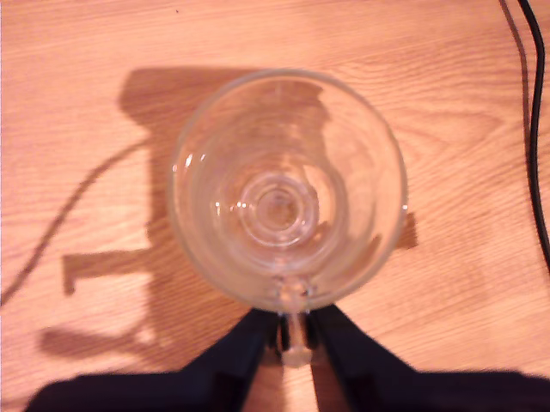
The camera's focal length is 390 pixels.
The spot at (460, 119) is 0.000 m above the tabletop.
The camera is 0.218 m above the tabletop.
